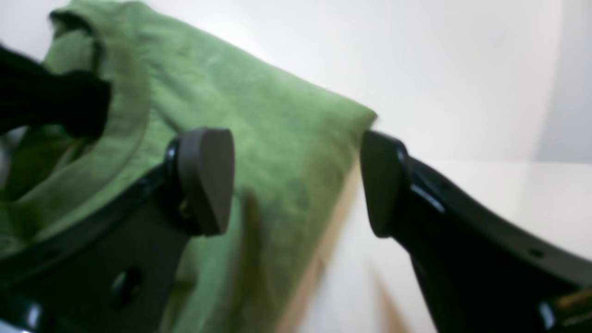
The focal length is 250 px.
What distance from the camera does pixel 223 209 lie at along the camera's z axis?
0.092m

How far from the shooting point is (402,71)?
23.1 cm

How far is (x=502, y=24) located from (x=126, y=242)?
1.126 feet

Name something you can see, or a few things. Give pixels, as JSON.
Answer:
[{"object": "ribbed collar", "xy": [125, 120]}]

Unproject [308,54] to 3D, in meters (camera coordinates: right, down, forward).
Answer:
(0.011, -0.102, 0.230)

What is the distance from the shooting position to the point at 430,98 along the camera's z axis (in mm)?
226

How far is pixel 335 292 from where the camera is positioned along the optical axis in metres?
0.184

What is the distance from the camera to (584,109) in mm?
229

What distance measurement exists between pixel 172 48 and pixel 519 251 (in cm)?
26.3

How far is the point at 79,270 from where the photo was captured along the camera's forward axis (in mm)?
50

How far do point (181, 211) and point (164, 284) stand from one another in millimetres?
22

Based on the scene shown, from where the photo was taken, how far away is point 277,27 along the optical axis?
235 millimetres

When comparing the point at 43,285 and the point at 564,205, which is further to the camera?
the point at 564,205

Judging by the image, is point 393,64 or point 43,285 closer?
point 43,285

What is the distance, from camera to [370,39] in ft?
0.776

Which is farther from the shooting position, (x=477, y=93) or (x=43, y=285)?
(x=477, y=93)

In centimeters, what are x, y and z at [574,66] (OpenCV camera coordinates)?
(26.8, -9.7, 23.9)

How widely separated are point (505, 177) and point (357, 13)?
0.198 m
